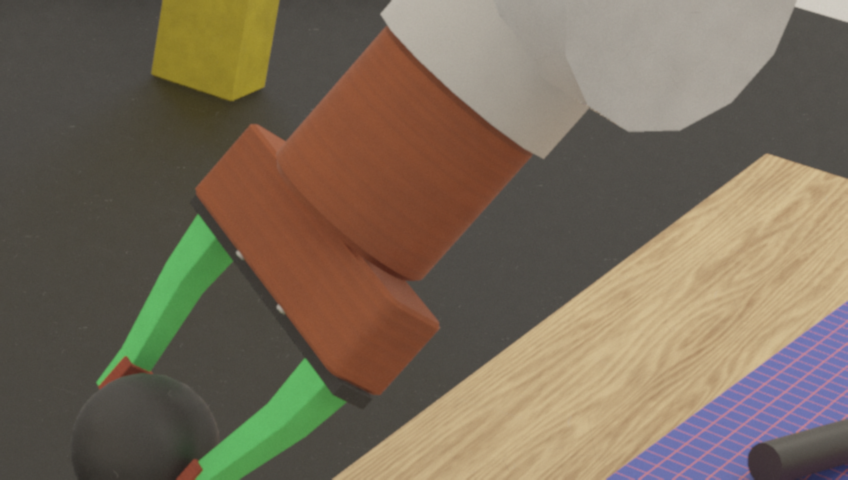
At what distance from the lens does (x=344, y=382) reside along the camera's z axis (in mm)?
912

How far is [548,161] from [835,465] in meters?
3.258

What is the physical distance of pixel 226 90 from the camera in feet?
15.322

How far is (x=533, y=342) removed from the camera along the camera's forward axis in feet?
5.116

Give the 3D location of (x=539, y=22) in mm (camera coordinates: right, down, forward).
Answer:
(40, -75, 873)

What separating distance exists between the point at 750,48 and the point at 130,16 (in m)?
4.217

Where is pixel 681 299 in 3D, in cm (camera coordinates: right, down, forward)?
(17.0, 3.9, 167.4)

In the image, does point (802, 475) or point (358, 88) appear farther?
point (802, 475)

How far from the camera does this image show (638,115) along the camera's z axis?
0.894m

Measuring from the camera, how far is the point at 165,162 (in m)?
4.315

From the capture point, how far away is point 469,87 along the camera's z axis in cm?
89.7

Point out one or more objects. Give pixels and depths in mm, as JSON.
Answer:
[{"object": "ball", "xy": [141, 430], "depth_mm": 942}]

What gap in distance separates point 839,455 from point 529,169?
3.199 m

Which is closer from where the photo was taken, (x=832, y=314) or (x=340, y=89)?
(x=340, y=89)

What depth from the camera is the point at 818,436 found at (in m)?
1.441

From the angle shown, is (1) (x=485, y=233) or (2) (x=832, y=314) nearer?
(2) (x=832, y=314)

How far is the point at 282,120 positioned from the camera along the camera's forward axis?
4634 millimetres

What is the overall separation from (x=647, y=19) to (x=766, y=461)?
58.8 cm
